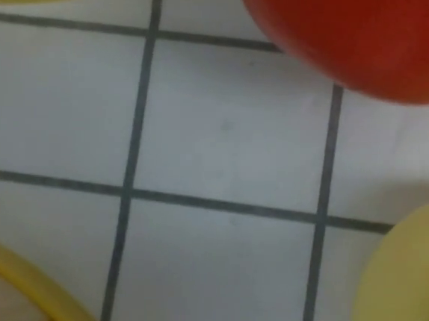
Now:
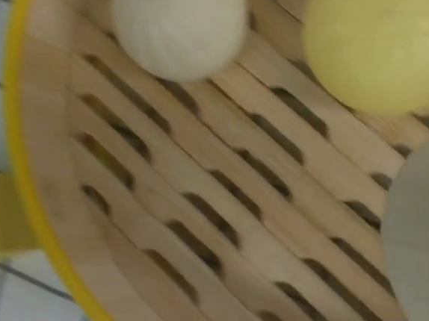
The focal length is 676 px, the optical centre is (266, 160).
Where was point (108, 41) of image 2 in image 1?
out of view
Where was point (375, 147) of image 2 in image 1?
out of view
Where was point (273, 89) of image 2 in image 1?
out of view
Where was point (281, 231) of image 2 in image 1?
out of view
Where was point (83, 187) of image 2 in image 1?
out of view
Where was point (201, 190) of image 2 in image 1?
out of view
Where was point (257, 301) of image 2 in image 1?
out of view
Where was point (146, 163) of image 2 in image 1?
out of view
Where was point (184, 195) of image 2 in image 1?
out of view
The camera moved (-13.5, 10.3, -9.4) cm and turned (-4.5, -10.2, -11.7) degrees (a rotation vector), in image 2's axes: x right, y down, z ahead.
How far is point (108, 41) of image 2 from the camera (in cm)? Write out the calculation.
In image 1: out of view, so can't triangulate
Estimated depth: about 28.8 cm
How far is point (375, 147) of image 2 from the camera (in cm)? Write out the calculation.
In image 1: out of view, so can't triangulate
Estimated depth: about 25.7 cm
